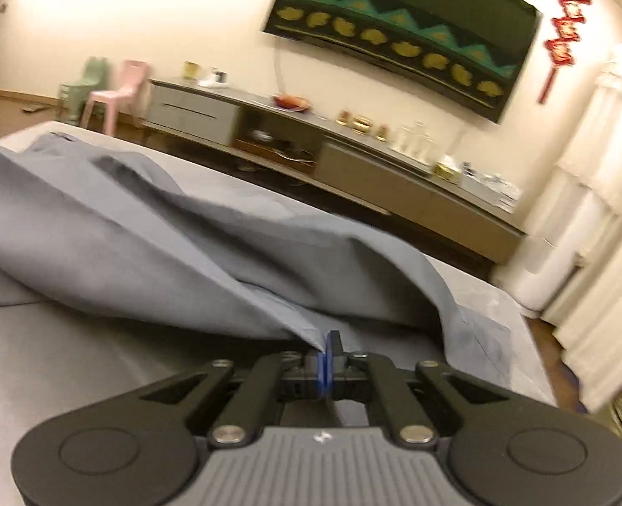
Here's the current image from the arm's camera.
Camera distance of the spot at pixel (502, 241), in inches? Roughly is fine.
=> Close to 61 inches.
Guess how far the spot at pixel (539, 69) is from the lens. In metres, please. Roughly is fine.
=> The camera is 1.32 metres from the spot at pixel (539, 69).
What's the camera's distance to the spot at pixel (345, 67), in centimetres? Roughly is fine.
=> Somewhere near 164 centimetres.
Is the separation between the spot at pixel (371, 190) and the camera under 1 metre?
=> No
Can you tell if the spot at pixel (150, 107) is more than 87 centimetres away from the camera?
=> Yes
